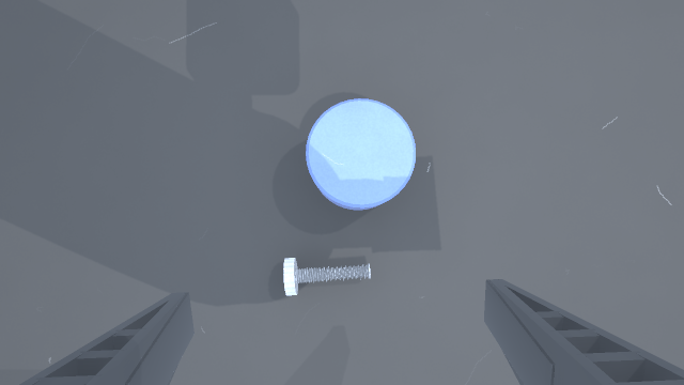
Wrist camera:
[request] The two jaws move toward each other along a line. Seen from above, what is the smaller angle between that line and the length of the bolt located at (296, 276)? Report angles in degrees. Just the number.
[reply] 2
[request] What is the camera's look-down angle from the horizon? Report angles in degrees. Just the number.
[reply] 86
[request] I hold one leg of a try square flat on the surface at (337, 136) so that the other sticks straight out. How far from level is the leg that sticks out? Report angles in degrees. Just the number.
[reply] 90
